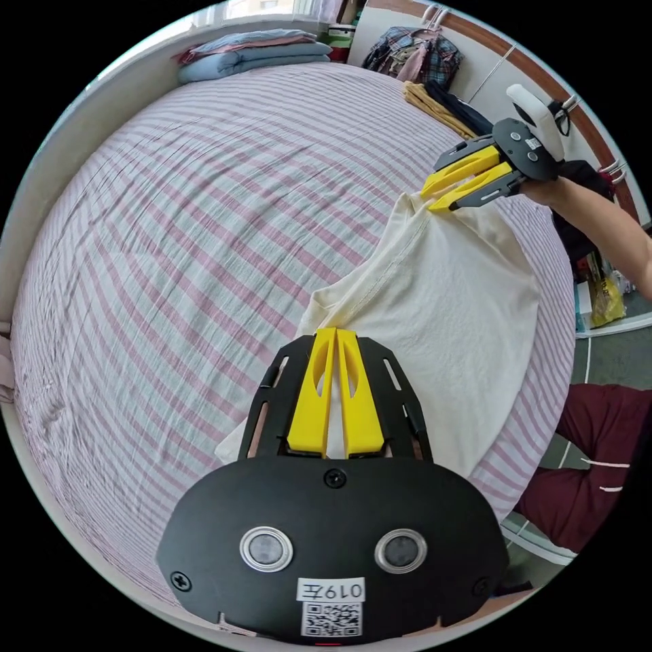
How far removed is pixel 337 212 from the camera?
18.4cm

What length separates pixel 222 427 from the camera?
0.150 m

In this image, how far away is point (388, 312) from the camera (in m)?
0.178

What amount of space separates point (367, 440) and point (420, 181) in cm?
32.1

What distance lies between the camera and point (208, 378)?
0.501 ft

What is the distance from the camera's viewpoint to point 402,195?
18.3cm

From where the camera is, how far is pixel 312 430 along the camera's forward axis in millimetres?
66

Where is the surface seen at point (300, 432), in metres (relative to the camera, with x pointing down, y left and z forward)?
(0.038, 0.011, 0.065)

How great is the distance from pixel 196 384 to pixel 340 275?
173 mm

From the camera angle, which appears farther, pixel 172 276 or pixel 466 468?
pixel 466 468

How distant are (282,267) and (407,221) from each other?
0.145 meters

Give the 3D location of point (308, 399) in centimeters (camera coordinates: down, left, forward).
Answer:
(3.0, 0.9, 7.7)

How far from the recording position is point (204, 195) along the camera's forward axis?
0.160 meters

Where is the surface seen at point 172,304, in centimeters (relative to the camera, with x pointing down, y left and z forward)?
(-2.5, 15.6, 15.2)

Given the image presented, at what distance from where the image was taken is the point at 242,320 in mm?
165

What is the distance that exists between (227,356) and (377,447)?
149 mm

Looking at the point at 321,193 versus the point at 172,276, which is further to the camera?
the point at 321,193

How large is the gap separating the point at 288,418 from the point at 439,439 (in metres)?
0.203

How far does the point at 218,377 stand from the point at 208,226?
156 millimetres

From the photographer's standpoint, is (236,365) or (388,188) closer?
(236,365)

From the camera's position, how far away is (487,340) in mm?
190
